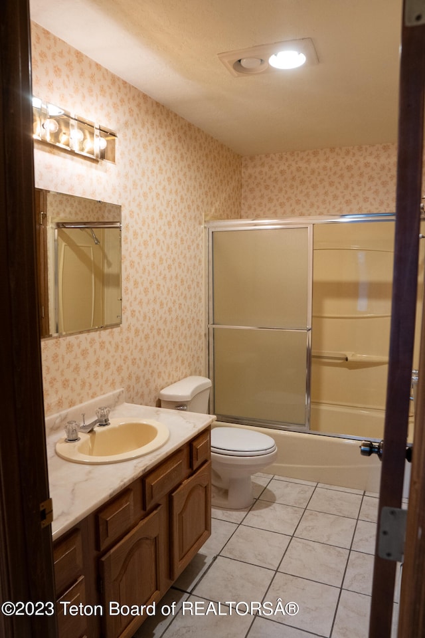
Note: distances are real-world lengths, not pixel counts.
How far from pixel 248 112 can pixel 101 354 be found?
6.07 ft

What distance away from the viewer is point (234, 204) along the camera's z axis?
13.5ft

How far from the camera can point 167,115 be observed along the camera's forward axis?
2.88 metres

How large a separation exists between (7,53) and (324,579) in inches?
96.8

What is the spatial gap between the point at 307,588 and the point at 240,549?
43 cm

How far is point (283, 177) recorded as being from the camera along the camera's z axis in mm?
4078

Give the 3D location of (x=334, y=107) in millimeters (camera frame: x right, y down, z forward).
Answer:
(781, -1356, 2859)

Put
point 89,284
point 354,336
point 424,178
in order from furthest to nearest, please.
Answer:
point 354,336 → point 89,284 → point 424,178

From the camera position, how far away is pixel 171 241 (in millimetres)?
3031

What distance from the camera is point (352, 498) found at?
3.05 meters

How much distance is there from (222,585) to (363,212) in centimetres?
308

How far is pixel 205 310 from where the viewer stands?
3.59m

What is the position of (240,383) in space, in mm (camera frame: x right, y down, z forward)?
(223, 519, 3613)

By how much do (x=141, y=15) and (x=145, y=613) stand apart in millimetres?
2404

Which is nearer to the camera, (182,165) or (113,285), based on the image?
(113,285)

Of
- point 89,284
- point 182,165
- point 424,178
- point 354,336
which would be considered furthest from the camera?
point 354,336

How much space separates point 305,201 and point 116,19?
2522mm

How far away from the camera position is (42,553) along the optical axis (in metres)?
1.10

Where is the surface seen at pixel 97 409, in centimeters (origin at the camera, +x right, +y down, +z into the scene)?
(-55, 44, 216)

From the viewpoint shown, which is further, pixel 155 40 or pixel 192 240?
pixel 192 240

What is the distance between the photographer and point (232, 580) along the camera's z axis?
221cm

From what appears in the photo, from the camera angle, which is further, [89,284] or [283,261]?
[283,261]

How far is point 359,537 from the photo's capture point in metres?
2.57
